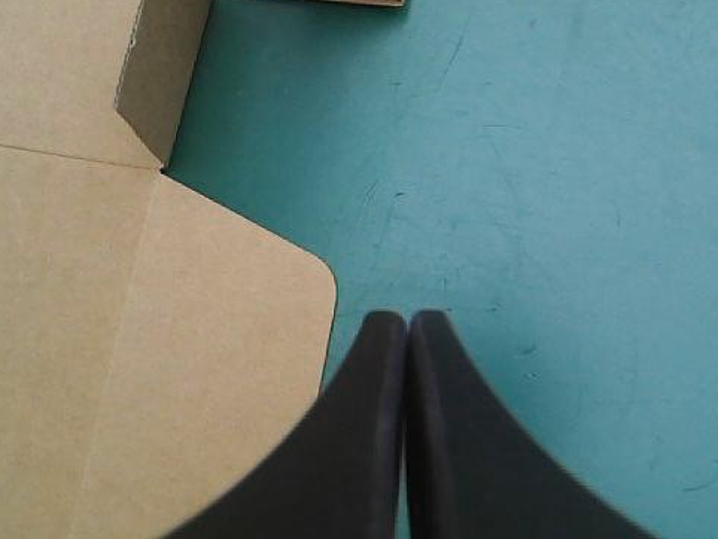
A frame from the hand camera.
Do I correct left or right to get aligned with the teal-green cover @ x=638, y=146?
right

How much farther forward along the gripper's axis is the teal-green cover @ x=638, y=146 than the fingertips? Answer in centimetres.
22.5

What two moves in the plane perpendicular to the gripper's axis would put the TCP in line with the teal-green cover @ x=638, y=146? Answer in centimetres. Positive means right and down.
11.1, 3.9

